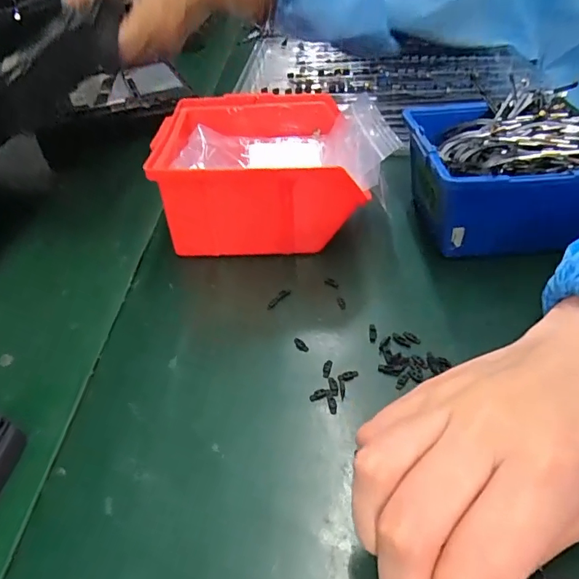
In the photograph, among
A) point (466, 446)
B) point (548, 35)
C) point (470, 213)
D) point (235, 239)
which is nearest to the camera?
point (466, 446)

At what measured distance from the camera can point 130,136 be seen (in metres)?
0.49

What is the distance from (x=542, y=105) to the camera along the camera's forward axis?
1.039 ft

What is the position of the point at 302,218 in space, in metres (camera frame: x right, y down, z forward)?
(0.008, -0.044, 0.288)

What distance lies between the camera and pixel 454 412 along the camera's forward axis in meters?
0.15

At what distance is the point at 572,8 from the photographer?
0.48m

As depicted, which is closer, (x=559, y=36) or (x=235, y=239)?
(x=235, y=239)

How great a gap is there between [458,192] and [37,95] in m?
0.41

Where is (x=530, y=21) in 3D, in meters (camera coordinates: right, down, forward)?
(0.245, -0.273, 0.469)

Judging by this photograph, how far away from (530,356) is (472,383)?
0.095 feet

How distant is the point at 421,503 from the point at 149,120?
45.9 centimetres

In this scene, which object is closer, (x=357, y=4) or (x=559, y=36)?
(x=357, y=4)

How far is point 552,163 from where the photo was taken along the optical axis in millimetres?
273

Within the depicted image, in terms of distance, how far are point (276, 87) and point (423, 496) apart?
0.38 metres

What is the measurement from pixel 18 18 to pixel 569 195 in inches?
48.92

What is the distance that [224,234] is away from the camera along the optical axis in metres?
0.29

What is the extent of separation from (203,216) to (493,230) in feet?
0.58

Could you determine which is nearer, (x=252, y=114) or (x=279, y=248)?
(x=279, y=248)

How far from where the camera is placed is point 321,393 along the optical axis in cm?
22.3

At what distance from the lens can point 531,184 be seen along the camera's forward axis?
251mm

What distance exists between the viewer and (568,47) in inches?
20.40

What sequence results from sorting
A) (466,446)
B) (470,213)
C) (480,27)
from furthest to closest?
1. (480,27)
2. (470,213)
3. (466,446)

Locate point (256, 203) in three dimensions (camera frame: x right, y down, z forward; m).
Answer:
(-0.020, -0.052, 0.279)
